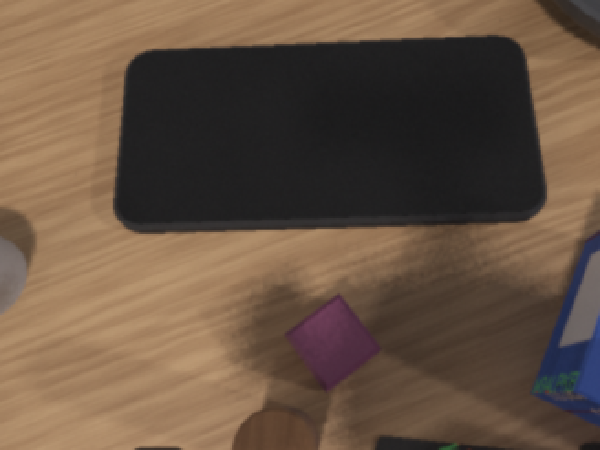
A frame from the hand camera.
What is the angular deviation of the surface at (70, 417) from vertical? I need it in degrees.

90°

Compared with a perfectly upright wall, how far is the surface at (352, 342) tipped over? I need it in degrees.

90°

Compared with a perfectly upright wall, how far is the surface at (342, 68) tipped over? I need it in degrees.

90°

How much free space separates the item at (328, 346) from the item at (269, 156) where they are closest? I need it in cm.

3 cm

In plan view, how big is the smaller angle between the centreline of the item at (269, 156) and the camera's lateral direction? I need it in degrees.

1°

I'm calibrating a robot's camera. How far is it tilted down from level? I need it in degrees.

73°

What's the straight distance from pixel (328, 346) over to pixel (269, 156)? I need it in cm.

7 cm

